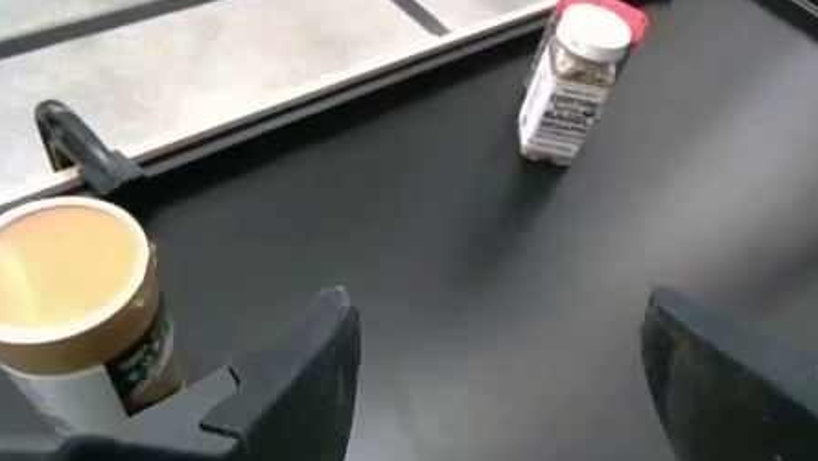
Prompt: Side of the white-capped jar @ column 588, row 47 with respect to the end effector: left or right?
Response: For the white-capped jar @ column 588, row 47, it's right.

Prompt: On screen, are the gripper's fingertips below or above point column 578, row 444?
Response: In the 2D image, the gripper's fingertips are above point column 578, row 444.

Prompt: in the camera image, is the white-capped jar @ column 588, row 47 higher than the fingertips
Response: Yes.

